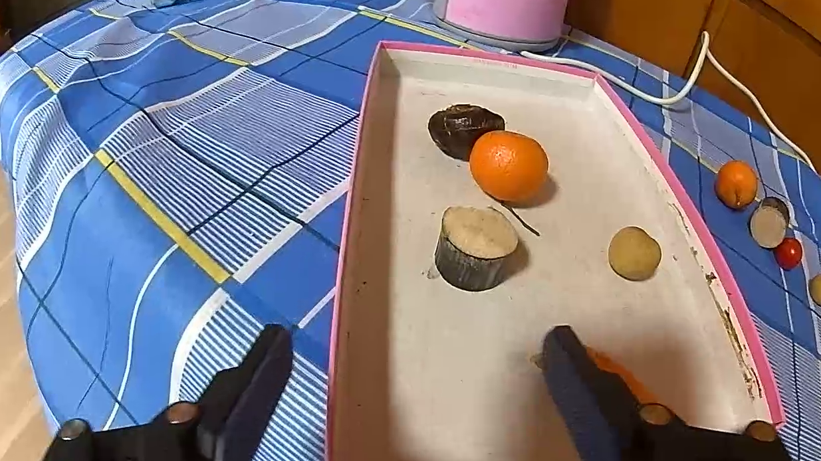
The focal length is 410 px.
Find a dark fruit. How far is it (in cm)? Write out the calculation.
Position in the image: (463, 130)
Edges: (438, 148), (484, 107)
Span in the image = √((484 - 438)² + (148 - 107)²) = 62 px
Physical span ≈ 3.6 cm
Depth = focal length · physical span / span in the image = 410 · 3.6 / 62 = 23.8 cm
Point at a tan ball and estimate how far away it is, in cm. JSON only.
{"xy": [634, 253], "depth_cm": 17.7}
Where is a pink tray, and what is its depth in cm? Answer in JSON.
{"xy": [353, 222], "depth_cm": 16.8}
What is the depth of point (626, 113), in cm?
26.5
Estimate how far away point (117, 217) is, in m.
0.182
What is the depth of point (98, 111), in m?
0.250
